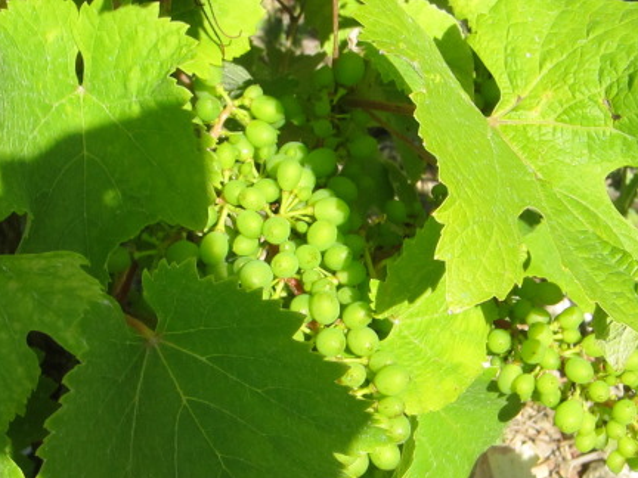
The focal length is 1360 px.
What's the biggest dimension of the small grape cluster @ (x=307, y=236)? Use mm. A rough figure will do.
Answer: around 144 mm
Find the depth of the grape leaf @ (x=191, y=433). Use mm. A rough figure will do.
Answer: around 456 mm
